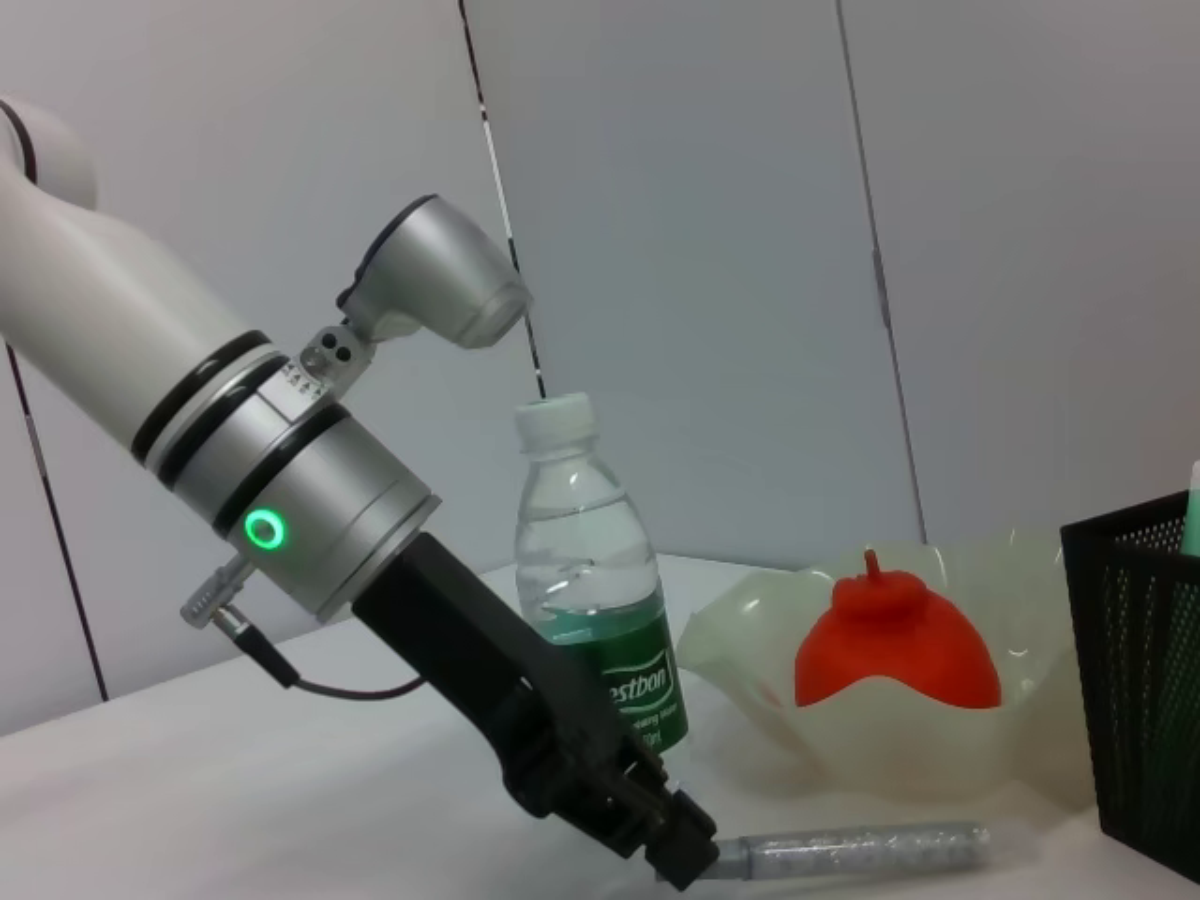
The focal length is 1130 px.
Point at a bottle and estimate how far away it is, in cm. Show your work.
Pixel: (600, 602)
Endpoints: (520, 595), (657, 563)
Span in the image = √((657 - 520)² + (595 - 563)²) = 141 px
True span ≈ 5.8 cm
Distance = focal length · true span / span in the image = 1130 · 5.8 / 141 = 46.5 cm
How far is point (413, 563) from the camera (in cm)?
35.5
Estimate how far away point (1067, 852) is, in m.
0.389
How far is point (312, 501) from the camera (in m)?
0.346
